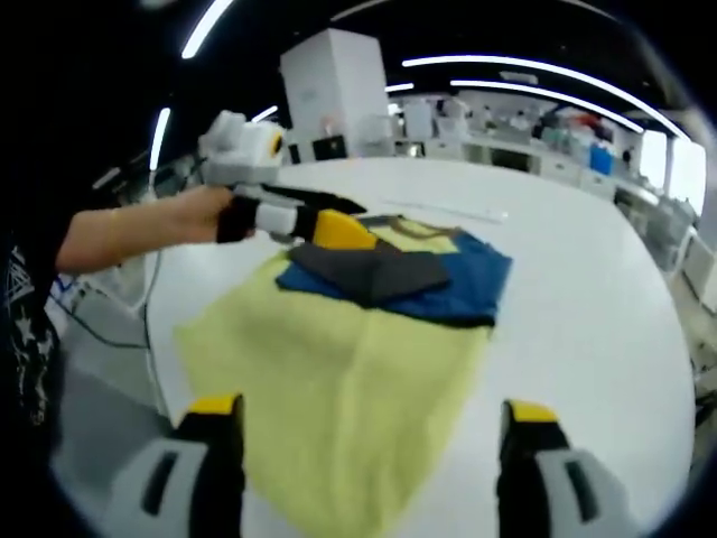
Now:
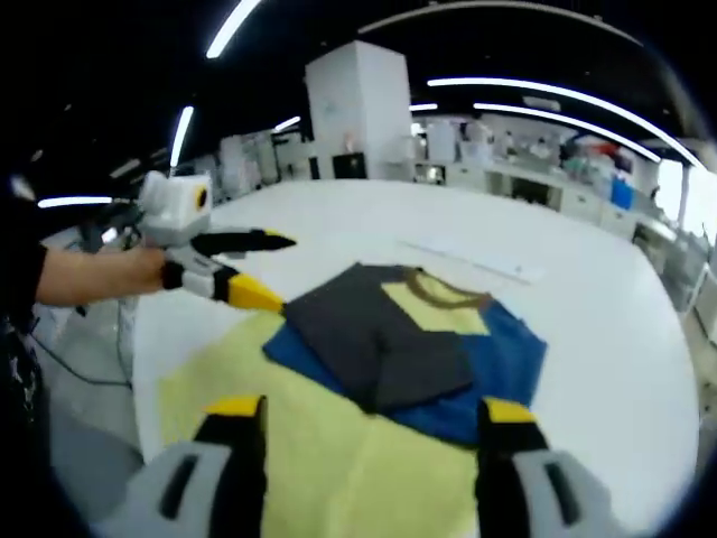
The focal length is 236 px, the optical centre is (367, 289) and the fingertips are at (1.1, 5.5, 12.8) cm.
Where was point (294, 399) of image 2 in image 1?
[302, 312]
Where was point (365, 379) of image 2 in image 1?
[361, 285]
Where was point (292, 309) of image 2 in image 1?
[296, 251]
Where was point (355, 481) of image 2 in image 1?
[360, 358]
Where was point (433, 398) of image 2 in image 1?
[418, 292]
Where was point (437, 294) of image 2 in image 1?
[415, 230]
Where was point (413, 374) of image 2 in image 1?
[400, 278]
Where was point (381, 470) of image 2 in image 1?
[382, 346]
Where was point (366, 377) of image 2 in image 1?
[362, 283]
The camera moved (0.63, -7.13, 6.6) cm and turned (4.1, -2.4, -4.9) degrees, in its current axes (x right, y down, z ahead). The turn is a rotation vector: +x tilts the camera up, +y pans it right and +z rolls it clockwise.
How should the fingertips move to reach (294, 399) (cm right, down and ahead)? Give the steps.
In image 1: (302, 312)
Lens distortion: too large to triangulate
Depth by eye: about 20.8 cm
Right of the camera: about -7.2 cm
Down from the camera: about 10.9 cm
Offset = (right, down, depth) - fingertips = (-7.2, 10.9, 20.8) - (1.1, 5.5, 12.8) = (-8.3, 5.4, 8.0) cm
If I closed now, would that point be between the fingertips? no
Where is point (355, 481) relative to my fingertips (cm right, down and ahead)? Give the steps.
In image 1: (360, 358)
Lens distortion: too large to triangulate
Depth by eye: about 13.9 cm
Right of the camera: about -0.9 cm
Down from the camera: about 15.0 cm
Offset = (right, down, depth) - fingertips = (-0.9, 15.0, 13.9) - (1.1, 5.5, 12.8) = (-2.0, 9.5, 1.1) cm
If I closed now, would that point be between the fingertips? no
